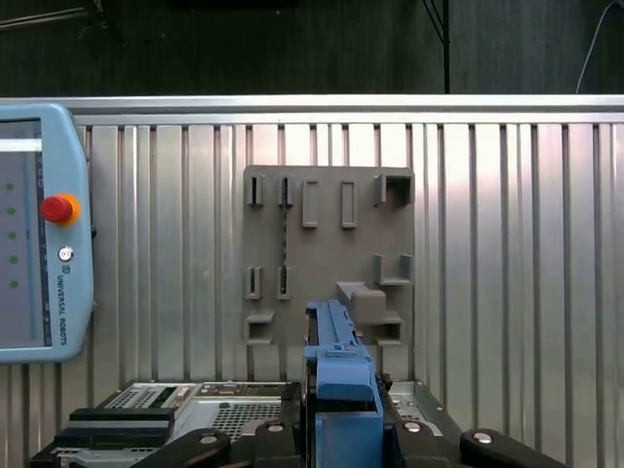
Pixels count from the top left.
**Out of the spot at pixel (100, 428) and the spot at pixel (139, 288), which one is the farther away?**
the spot at pixel (139, 288)

**distance from camera to the spot at pixel (581, 36)? Report lengths in cm.**
roughly 131.4 cm

**checking depth order, the spot at pixel (376, 64) or the spot at pixel (43, 253) nearer the camera?**
the spot at pixel (43, 253)

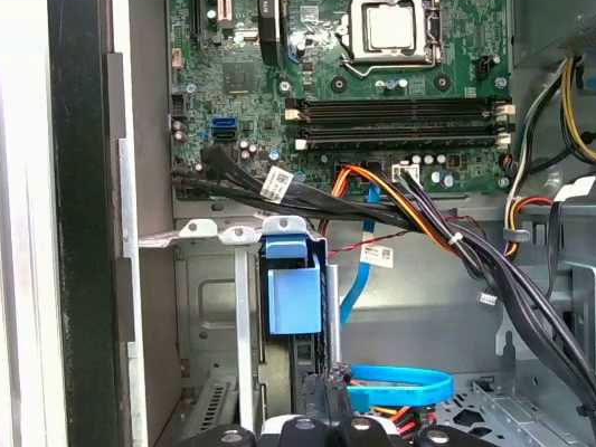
**Out of the spot at pixel (541, 229) and the spot at pixel (101, 96), which one is the farther away?**
the spot at pixel (541, 229)

**distance from camera to the spot at pixel (287, 256)? Report lengths in cm.**
roughly 17.6 cm

**checking depth order, the spot at pixel (498, 43) or the spot at pixel (78, 197) nearer the camera?**
the spot at pixel (78, 197)

